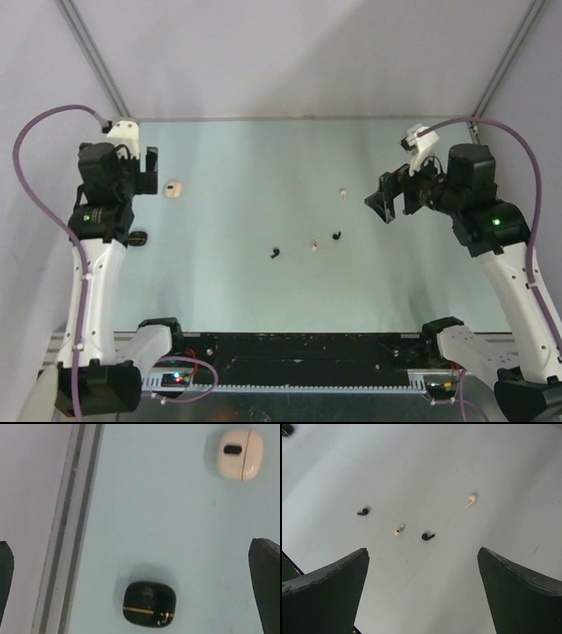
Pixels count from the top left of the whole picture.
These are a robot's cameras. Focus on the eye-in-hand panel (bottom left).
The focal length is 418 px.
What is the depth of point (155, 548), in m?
0.446
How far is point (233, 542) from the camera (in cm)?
42.3
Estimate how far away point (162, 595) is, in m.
0.414
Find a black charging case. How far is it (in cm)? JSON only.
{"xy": [149, 604], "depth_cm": 41.1}
